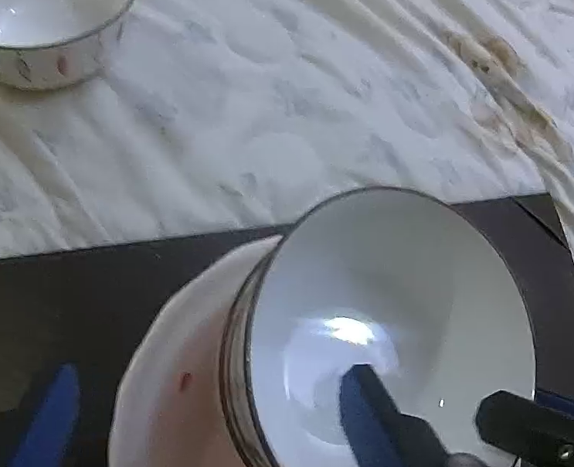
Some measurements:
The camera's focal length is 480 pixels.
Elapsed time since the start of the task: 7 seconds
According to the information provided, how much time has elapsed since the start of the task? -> The elapsed time since the start of the task is 7 seconds.
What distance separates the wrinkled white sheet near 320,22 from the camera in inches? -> 13.3 in
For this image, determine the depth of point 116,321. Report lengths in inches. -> 8.4 in
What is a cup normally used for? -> Holding beverages for drinking
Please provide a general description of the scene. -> The photograph shows a close view of a white, round-rimmed cup on a pale dish, with dark parts of what appears to be a gripper intruding at the lower edge. A dark surface lies around the dish, and a wrinkled white cloth with brownish markings extends across the upper part of the view. Part of another white vessel is visible in the upper left corner.
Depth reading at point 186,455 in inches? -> 7.0 in
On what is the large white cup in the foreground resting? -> The large white cup is resting on a pale, round dish that resembles a saucer or plate.
